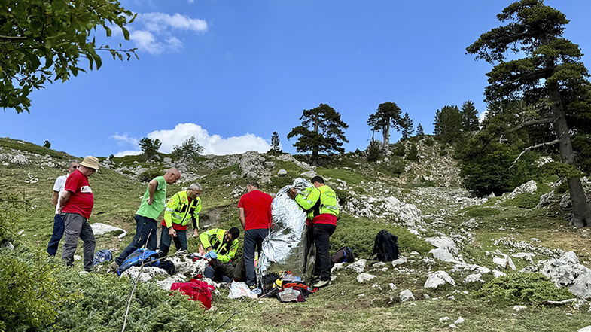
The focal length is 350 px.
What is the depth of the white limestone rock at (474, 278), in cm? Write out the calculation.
Opposite edges: (462, 281), (484, 280)
Real size ≈ 37.3 cm
Apparent size = √((484 - 462)² + (281 - 280)²) = 22 px
Distance from the camera = focal length · real size / apparent size = 350 · 37.3 / 22 = 593.4 cm
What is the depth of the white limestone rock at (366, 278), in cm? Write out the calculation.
Opposite edges: (356, 278), (375, 276)
Real size ≈ 38.9 cm
Apparent size = √((375 - 356)² + (278 - 276)²) = 19 px
Distance from the camera = focal length · real size / apparent size = 350 · 38.9 / 19 = 716.6 cm
